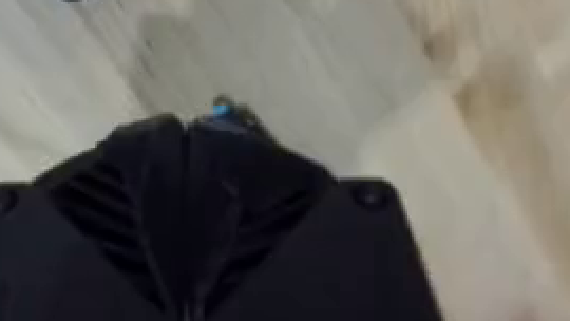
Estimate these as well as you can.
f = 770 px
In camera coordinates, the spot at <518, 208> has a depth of 17.7 in.
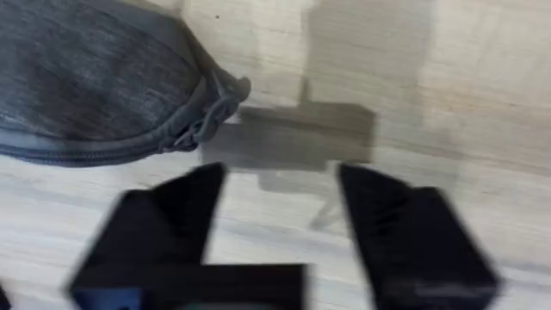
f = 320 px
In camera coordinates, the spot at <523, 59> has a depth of 6.8 in.
